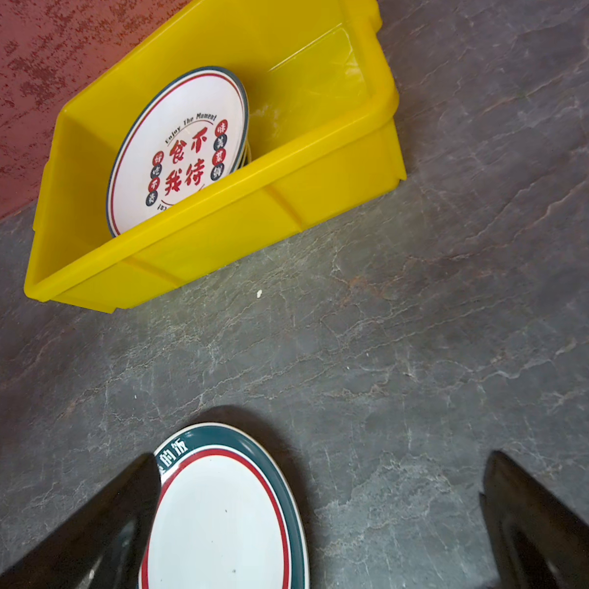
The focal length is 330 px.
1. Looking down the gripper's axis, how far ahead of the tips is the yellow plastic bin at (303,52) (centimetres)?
About 39.1 cm, forward only.
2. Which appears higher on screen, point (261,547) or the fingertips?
In the image, the fingertips appear higher than point (261,547).
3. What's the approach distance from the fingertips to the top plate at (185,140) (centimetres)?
Roughly 32.9 cm.
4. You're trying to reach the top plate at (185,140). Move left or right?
Left!
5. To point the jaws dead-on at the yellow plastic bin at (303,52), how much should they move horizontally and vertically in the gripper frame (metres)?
Move the gripper 0.018 m to the left and 0.146 m up.
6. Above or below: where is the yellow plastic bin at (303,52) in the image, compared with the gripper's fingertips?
In the image, the yellow plastic bin at (303,52) is above the gripper's fingertips.
